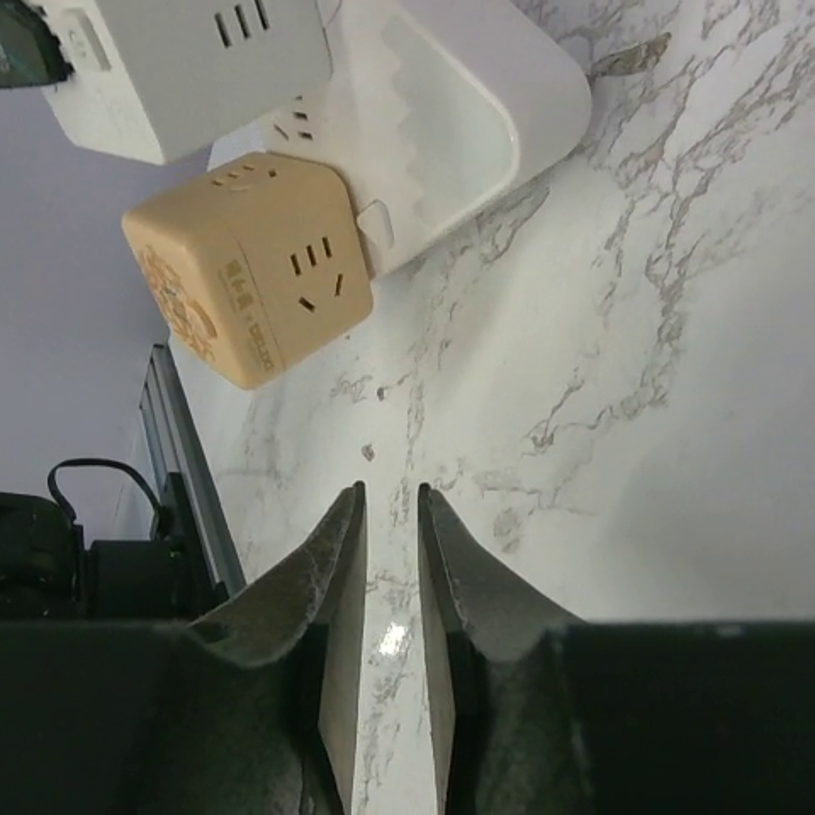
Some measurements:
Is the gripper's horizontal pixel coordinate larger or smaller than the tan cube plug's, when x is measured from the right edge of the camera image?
smaller

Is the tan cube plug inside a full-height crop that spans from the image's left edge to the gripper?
yes

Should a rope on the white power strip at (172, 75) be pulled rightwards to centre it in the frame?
yes

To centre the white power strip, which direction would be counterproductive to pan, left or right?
right

